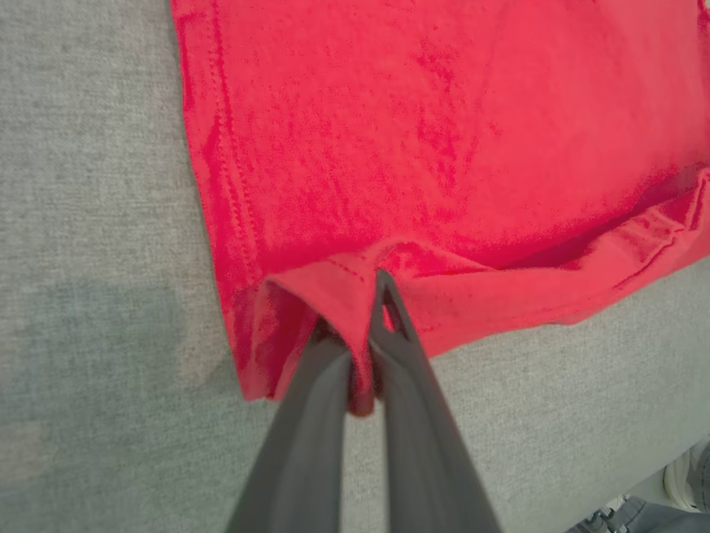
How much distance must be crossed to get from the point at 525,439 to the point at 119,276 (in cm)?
19.6

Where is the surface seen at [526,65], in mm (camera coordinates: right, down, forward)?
(87, -103, 200)

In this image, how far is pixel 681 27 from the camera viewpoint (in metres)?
0.283

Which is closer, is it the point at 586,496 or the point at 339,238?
the point at 339,238

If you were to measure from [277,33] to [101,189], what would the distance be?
0.271ft

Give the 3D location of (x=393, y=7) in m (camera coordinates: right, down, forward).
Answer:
(0.016, -0.110, 0.165)

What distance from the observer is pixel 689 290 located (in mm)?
273

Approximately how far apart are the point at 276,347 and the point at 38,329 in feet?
0.225

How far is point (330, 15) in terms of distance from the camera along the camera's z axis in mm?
153

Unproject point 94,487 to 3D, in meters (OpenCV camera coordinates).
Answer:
(-0.079, 0.067, 0.117)

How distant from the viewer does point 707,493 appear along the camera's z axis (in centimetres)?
81.0

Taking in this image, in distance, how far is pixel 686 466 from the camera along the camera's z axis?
0.857 metres

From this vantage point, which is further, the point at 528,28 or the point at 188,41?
the point at 528,28

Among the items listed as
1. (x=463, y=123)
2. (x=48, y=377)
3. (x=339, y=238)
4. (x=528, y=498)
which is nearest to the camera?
(x=48, y=377)

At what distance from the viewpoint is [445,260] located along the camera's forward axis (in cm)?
16.3

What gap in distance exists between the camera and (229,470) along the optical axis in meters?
0.135

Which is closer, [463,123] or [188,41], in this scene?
[188,41]

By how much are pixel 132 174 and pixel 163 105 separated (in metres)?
0.025

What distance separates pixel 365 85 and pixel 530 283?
0.108m

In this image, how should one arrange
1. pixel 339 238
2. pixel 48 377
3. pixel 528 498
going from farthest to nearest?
pixel 528 498, pixel 339 238, pixel 48 377

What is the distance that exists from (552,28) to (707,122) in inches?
7.23

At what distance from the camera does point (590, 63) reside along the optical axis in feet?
0.731

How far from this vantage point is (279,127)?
14.2 cm
